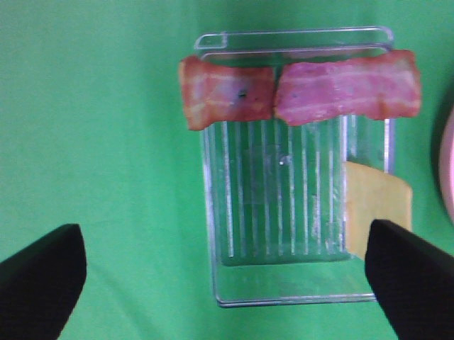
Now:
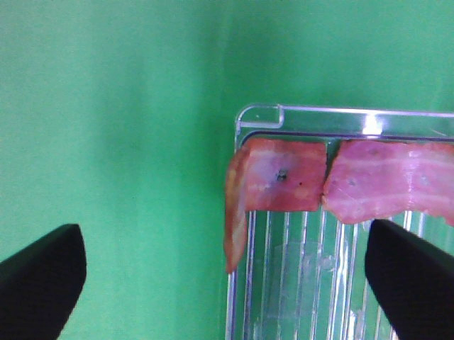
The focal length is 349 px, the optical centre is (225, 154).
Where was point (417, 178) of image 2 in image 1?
[344, 88]
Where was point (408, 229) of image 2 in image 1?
[345, 129]
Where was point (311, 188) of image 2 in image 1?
[265, 102]
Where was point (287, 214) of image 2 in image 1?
[250, 124]
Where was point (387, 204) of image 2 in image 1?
[324, 110]
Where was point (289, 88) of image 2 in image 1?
[242, 29]
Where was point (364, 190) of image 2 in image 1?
[304, 100]
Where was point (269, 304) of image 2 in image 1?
[244, 193]
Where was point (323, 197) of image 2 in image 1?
[274, 108]
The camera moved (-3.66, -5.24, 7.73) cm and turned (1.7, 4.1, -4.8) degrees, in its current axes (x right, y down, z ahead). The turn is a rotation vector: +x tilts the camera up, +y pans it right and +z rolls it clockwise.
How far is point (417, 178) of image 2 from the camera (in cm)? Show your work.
In image 1: (344, 88)
Lens distortion: small
Corrected for the turn = (344, 88) rotated by (-1.7, -4.1, 4.8) degrees = (321, 109)
Parallax in x = 321 - 417 = -96 px
Pixels from centre = 321 - 225 = 96 px
Depth = (focal length * move right - pixels from centre * move ahead) / parallax = (349 * (-3.66) - 96 * 7.73) / (-96) = (-1277.34 - 742.08) / (-96) = -2019.42 / (-96) = 21.0 cm
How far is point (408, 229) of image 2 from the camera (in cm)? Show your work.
In image 1: (345, 129)
Lens distortion: small
Corrected for the turn = (345, 129) rotated by (-1.7, -4.1, 4.8) degrees = (319, 149)
Parallax in x = 319 - 408 = -89 px
Pixels from centre = 319 - 225 = 94 px
Depth = (focal length * move right - pixels from centre * move ahead) / parallax = (349 * (-3.66) - 94 * 7.73) / (-89) = (-1277.34 - 726.62) / (-89) = -2003.96 / (-89) = 22.5 cm
